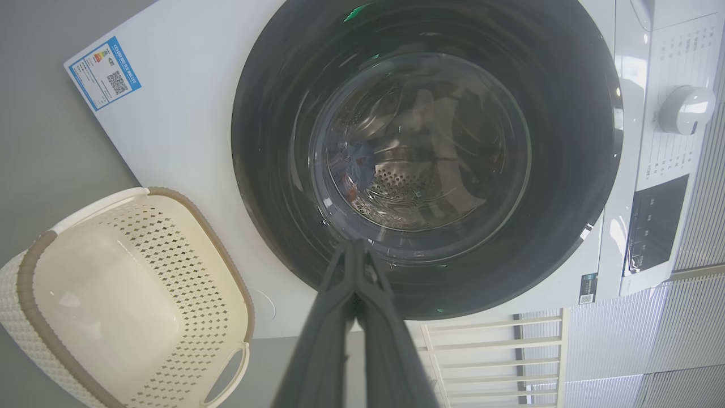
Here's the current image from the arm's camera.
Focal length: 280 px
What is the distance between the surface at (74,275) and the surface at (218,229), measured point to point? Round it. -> About 19 cm.
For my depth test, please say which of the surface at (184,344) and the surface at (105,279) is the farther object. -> The surface at (184,344).
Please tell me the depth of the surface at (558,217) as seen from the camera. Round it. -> About 33 cm.
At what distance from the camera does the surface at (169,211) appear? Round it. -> About 39 cm.
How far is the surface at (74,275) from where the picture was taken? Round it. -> About 35 cm.
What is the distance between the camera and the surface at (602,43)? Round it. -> About 26 cm.
